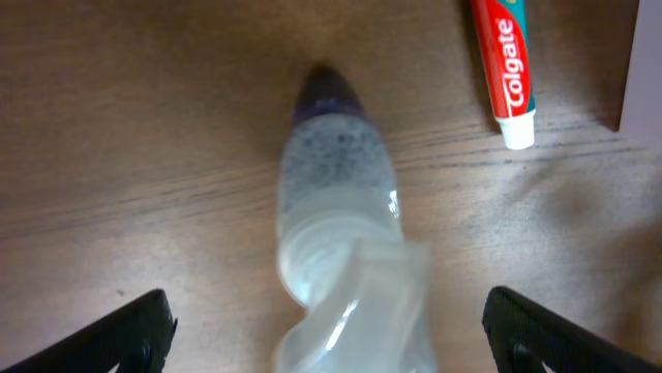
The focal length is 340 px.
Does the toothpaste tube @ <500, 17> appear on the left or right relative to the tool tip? Confirmed: right.
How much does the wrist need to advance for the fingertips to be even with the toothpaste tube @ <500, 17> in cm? Roughly 12.4 cm ahead of the tips.
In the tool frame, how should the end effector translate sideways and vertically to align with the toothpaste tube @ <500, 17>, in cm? Move 8.8 cm right and 7.5 cm up.
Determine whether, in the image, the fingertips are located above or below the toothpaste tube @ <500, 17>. The fingertips appear below the toothpaste tube @ <500, 17> in the image.
